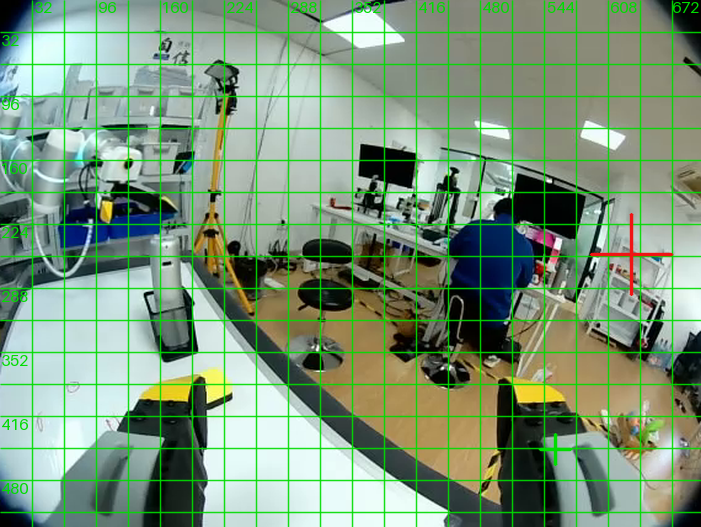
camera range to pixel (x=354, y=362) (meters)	1.61
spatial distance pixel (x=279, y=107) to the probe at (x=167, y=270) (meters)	2.83
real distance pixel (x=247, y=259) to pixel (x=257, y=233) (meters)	0.79
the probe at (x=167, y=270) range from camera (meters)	0.31
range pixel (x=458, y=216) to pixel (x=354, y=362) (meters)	4.93
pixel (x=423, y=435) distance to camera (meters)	1.09
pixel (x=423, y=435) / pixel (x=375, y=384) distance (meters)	0.44
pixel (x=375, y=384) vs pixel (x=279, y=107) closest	pixel (x=375, y=384)
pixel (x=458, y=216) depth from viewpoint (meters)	5.53
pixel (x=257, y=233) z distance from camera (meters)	2.85
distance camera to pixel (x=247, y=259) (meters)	2.15
